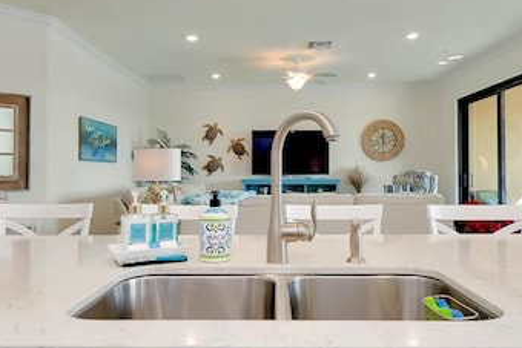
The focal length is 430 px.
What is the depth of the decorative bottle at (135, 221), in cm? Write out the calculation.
Opposite edges: (135, 200), (135, 248)
Real size ≈ 13.1 cm
Size in pixels = 248 - 200 = 48 px
Distance = focal length · real size / size in pixels = 430 · 13.1 / 48 = 117.4 cm
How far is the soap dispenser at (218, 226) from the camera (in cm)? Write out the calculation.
Opposite edges: (218, 191), (214, 262)
Real size ≈ 19.2 cm
Size in pixels = √((218 - 214)² + (262 - 191)²) = 71 px
Distance = focal length · real size / size in pixels = 430 · 19.2 / 71 = 116.3 cm
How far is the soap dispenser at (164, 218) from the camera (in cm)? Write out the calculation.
Opposite edges: (164, 190), (163, 247)
Real size ≈ 16.2 cm
Size in pixels = √((164 - 163)² + (247 - 190)²) = 57 px
Distance = focal length · real size / size in pixels = 430 · 16.2 / 57 = 122.2 cm
